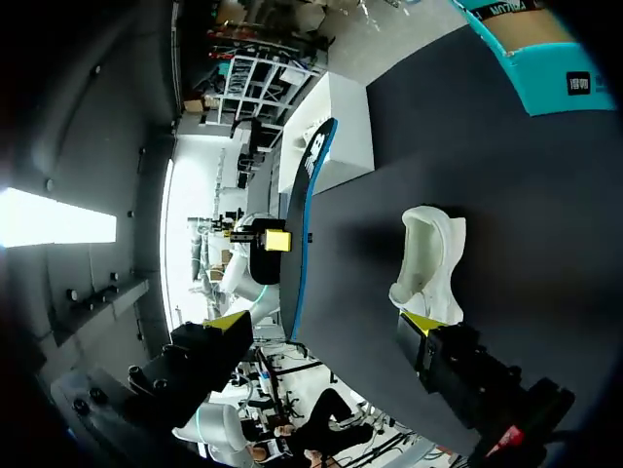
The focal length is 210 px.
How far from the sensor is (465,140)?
0.283 metres

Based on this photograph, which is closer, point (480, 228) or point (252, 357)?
point (480, 228)

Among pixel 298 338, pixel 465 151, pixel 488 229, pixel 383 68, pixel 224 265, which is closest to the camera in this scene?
pixel 488 229

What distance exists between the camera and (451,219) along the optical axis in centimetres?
30.0

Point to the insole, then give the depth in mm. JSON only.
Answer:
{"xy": [303, 219], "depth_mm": 199}

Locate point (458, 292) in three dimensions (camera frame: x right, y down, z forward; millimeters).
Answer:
(244, 95, 308)

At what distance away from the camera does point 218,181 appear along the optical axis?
136.41 inches

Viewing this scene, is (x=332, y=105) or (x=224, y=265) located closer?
(x=332, y=105)

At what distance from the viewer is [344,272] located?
0.629 meters

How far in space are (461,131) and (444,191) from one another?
13.1cm

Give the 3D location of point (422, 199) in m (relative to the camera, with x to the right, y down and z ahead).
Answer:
(0.203, -0.084, 0.385)

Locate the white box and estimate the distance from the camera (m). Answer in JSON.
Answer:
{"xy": [343, 132], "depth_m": 0.451}

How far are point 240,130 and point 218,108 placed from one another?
184.9cm

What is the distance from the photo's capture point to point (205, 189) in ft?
13.130

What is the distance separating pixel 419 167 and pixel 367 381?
0.595 meters

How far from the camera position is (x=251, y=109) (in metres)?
3.842

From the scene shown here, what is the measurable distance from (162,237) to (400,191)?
489.4cm

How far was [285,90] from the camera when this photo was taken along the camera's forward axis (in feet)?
11.189

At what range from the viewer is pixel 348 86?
47.1 cm
